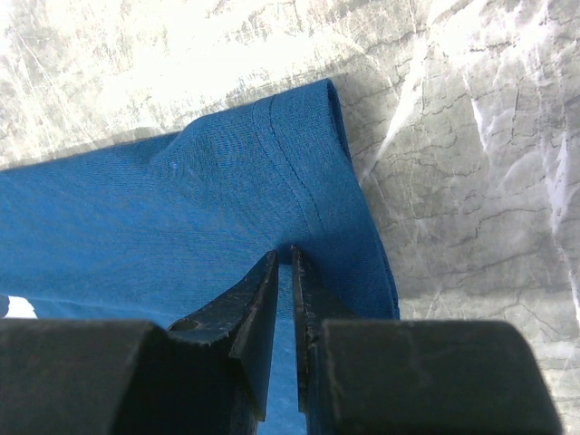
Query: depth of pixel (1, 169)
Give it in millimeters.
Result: 196 mm
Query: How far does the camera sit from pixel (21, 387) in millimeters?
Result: 30 mm
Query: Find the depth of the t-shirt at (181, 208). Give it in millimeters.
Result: 156 mm
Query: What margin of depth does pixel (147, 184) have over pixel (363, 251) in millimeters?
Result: 21 mm
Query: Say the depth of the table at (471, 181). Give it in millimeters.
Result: 113 mm
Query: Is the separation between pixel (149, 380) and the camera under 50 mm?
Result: yes
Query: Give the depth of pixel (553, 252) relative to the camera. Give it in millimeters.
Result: 114 mm
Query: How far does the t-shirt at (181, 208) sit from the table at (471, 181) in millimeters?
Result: 115 mm
